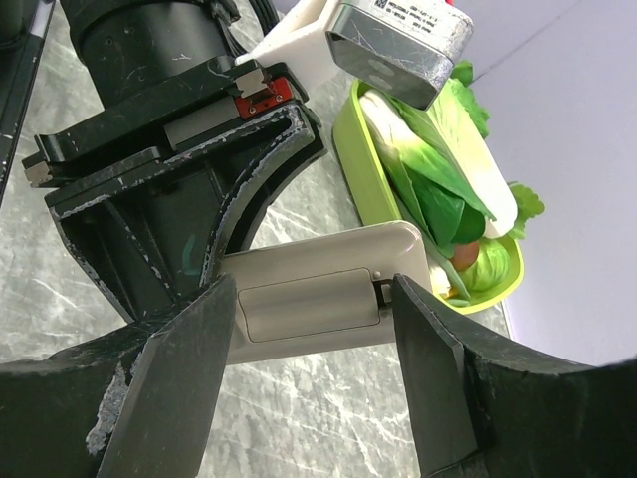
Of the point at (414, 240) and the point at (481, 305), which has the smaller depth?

the point at (414, 240)

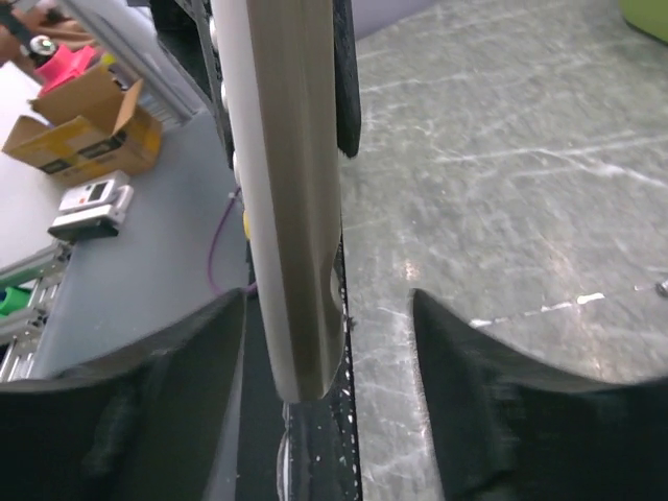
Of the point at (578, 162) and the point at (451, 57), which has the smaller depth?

the point at (578, 162)

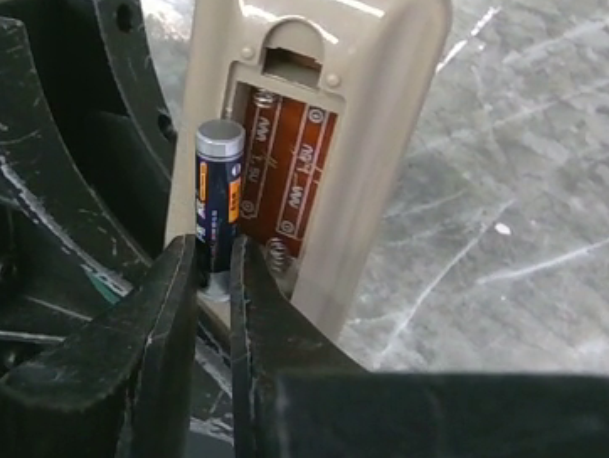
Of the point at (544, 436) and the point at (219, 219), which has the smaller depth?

the point at (544, 436)

